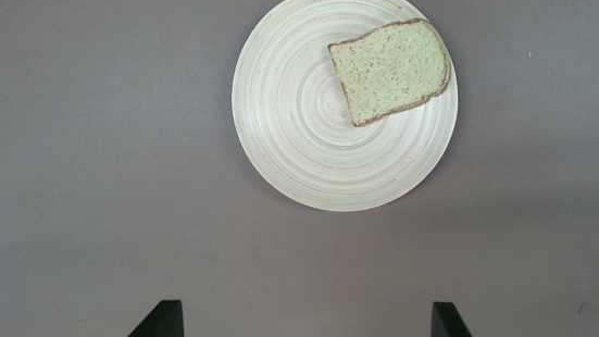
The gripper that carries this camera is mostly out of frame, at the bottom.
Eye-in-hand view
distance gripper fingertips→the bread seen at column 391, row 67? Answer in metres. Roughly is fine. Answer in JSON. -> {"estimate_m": 0.44}
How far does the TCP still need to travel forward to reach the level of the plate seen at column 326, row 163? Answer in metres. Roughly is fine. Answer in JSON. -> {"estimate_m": 0.44}
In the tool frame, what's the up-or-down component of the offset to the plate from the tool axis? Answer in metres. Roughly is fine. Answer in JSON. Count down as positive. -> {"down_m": -0.03}
